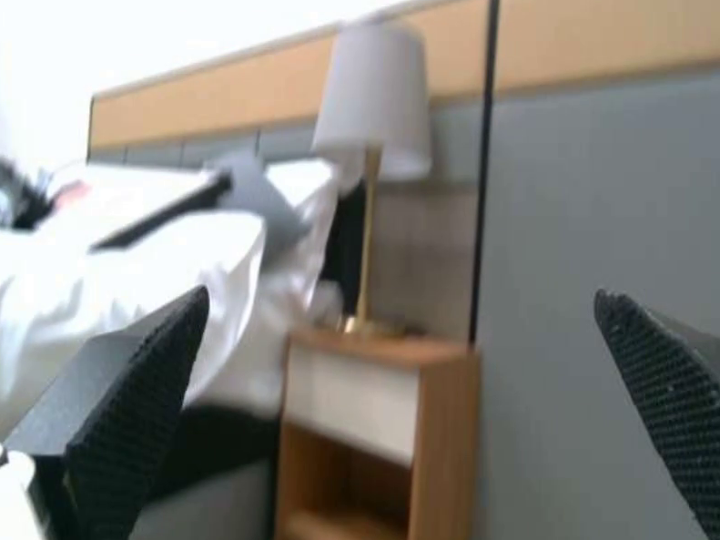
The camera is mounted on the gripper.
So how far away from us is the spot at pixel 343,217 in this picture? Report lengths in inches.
about 50.7 in

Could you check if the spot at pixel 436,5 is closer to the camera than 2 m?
yes

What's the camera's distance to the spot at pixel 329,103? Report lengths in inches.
about 41.8 in

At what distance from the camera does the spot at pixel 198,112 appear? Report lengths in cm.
about 175.6 cm

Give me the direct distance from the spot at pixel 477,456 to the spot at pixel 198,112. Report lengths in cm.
about 140.3 cm

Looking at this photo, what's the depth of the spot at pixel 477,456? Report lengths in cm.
about 111.7 cm

